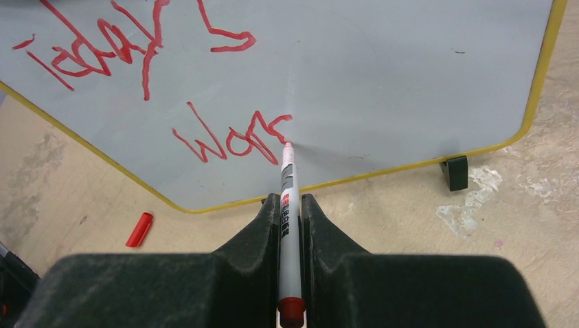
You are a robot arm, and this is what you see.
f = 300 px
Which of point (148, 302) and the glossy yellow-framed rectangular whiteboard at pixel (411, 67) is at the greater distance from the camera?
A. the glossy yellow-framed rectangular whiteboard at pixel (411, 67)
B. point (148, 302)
A
